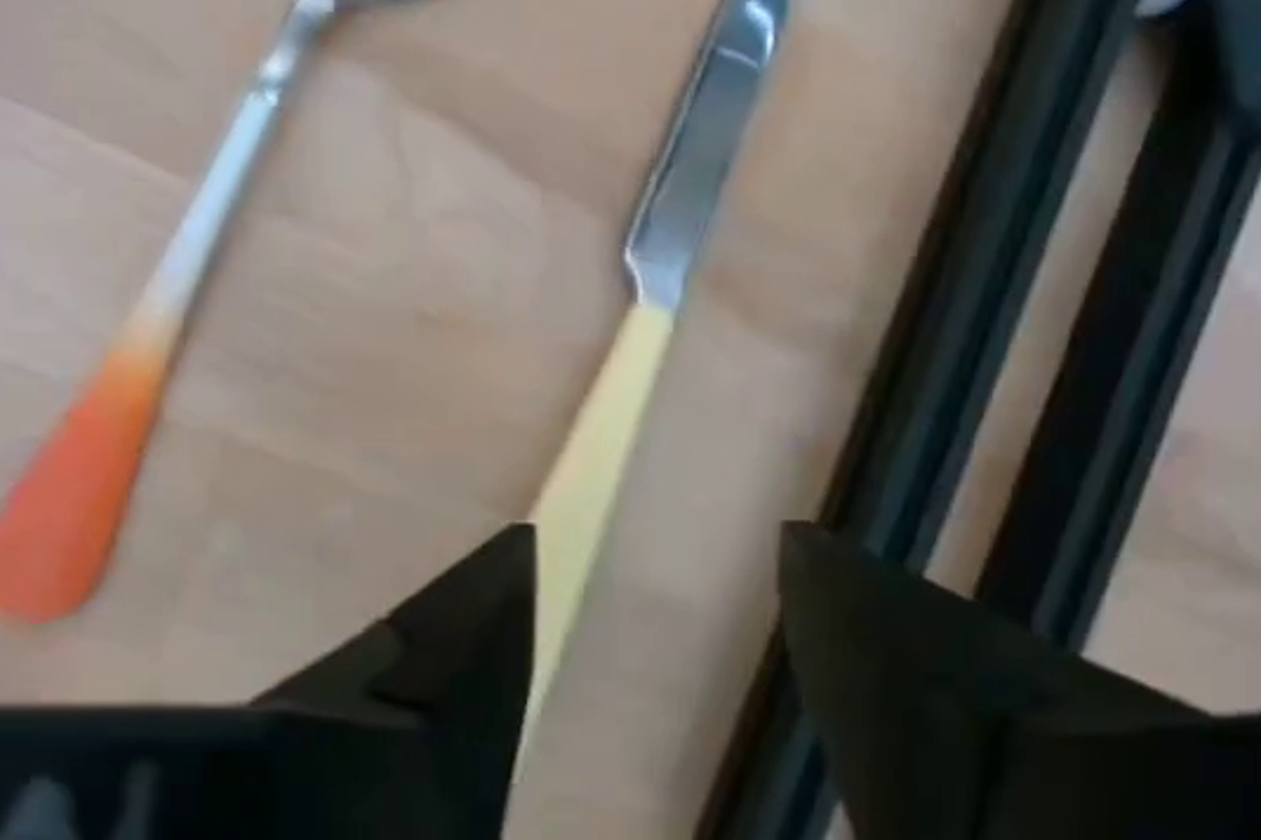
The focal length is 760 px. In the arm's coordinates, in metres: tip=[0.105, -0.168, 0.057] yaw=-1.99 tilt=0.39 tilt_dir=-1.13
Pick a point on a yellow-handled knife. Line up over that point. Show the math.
Yellow-handled knife: at (603, 441)
Where the gripper would land: (558, 485)
Offset right in the image ≈ 0.010 m
Offset up in the image ≈ 0.010 m
Image right, in the arm's axes = (cos(yaw), sin(yaw)) = (cos(-1.99), sin(-1.99)) = (-0.407, -0.913)
Image up, in the arm's axes = (-sin(yaw), cos(yaw)) = (0.913, -0.407)
Move = offset right · image right + offset up · image up = 0.010 · (-0.407, -0.913) + 0.010 · (0.913, -0.407) = (0.005, -0.013) m
Goal = tip + move = (0.105, -0.168) + (0.005, -0.013) = (0.110, -0.181) m
Distance to move = √(0.005² + (-0.013)²) = 0.014 m
Already lined up (within 0.02 m)? 0.014 < 0.02, so yes
